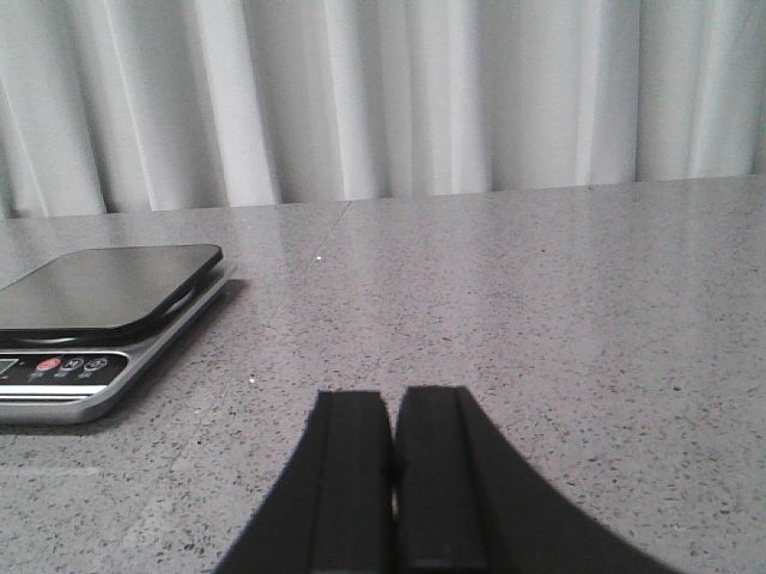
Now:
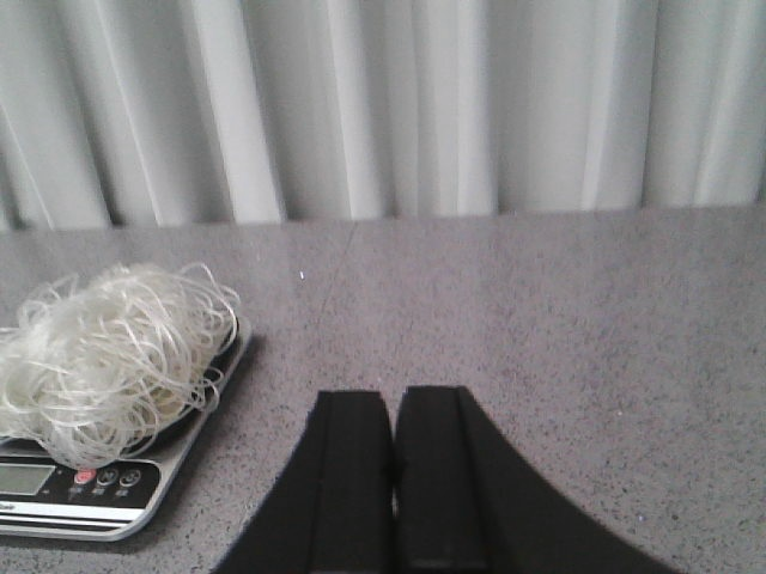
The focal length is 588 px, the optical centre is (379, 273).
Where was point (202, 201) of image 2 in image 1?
[198, 188]
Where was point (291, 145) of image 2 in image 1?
[286, 128]
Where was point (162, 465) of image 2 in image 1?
[130, 355]
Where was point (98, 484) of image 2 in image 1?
[61, 370]
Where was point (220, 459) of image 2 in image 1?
[194, 364]
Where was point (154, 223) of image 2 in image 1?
[149, 208]
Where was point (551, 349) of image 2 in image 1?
[543, 278]
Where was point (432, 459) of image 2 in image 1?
on the gripper
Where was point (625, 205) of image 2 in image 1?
[619, 182]
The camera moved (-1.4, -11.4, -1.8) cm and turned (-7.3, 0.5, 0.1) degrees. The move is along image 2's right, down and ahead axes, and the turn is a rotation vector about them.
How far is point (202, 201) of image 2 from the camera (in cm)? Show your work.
Match in image 1: (198, 188)
Lens distortion: small
With the camera's turn undone = (198, 188) rotated by (7.3, -0.5, -0.1) degrees = (187, 110)
Disparity in y = 110 - 201 = -91 px
Pixels from centre = 110 - 273 = -163 px
Depth = (focal length * move down - pixels from centre * move ahead) / disparity = (588 * (-11.4) - (-163) * (-1.8)) / (-91) = (-6703.2 - 293.4) / (-91) = -6996.6 / (-91) = 76.9 cm
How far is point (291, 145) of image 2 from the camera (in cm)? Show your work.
Match in image 1: (286, 128)
Lens distortion: small
With the camera's turn undone = (286, 128) rotated by (7.3, -0.5, -0.1) degrees = (276, 45)
Disparity in y = 45 - 145 = -100 px
Pixels from centre = 45 - 273 = -228 px
Depth = (focal length * move down - pixels from centre * move ahead) / disparity = (588 * (-11.4) - (-228) * (-1.8)) / (-100) = (-6703.2 - 410.4) / (-100) = -7113.6 / (-100) = 71.1 cm
